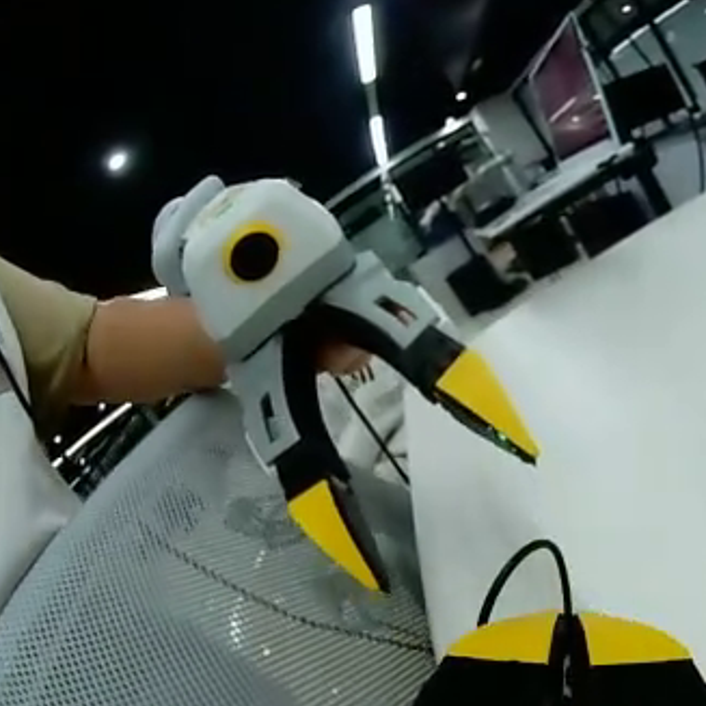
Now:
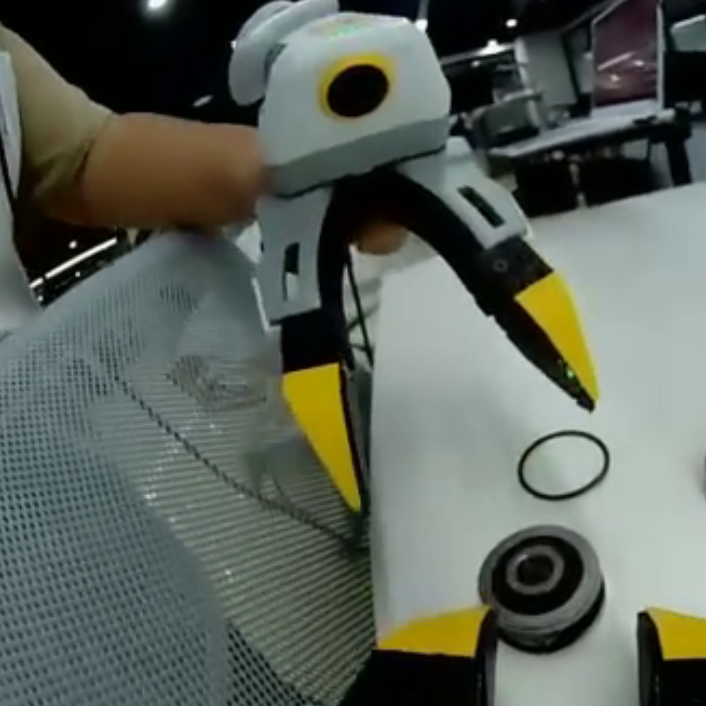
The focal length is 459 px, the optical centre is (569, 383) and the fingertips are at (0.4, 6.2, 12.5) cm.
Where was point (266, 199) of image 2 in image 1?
[232, 364]
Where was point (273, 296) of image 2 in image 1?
[262, 442]
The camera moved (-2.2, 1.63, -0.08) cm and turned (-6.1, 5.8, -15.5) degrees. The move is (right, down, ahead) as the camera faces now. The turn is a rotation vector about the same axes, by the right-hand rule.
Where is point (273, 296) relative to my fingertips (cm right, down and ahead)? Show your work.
Same point in image 1: (262, 442)
Lens distortion: too large to triangulate
Estimated depth ≈ 13.3 cm
Right of the camera ≈ -10.3 cm
Down from the camera ≈ -3.0 cm
Offset = (right, down, depth) - fingertips = (-10.3, -3.0, 13.3) - (0.4, 6.2, 12.5) = (-10.7, -9.2, 0.8) cm
Is that point where the fingertips would close? no
